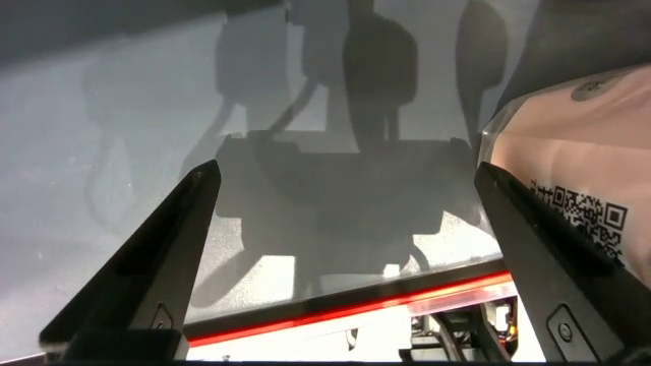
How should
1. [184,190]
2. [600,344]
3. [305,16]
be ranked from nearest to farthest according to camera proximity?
[600,344] → [184,190] → [305,16]

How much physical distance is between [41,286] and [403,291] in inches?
6.95

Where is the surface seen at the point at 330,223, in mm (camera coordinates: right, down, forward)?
(3, 16, 161)

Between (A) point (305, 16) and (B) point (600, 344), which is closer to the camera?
(B) point (600, 344)

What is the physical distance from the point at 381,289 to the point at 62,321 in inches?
5.00

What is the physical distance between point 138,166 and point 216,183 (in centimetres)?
5.7

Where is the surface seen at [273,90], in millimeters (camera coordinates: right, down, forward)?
(-23, -45, 154)

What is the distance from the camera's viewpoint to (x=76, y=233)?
0.163m

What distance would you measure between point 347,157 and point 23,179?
154 mm

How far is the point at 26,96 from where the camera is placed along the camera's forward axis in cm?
15.7

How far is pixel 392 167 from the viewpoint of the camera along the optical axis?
0.157 meters

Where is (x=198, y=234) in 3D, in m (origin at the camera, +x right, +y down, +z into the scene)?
(-0.041, 0.015, 0.111)

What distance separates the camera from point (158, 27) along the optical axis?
152 mm

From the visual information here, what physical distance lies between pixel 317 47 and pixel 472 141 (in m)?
0.083

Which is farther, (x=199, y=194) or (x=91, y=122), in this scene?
(x=91, y=122)

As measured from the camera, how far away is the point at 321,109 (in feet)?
0.508

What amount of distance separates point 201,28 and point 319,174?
0.277 feet

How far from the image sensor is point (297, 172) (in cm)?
15.8

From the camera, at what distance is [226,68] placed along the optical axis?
0.504ft

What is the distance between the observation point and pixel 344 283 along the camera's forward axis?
16.3 centimetres

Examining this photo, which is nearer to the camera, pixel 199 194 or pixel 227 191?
pixel 199 194

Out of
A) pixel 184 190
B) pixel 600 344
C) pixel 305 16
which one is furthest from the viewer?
pixel 305 16

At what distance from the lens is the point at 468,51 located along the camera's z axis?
0.494 ft
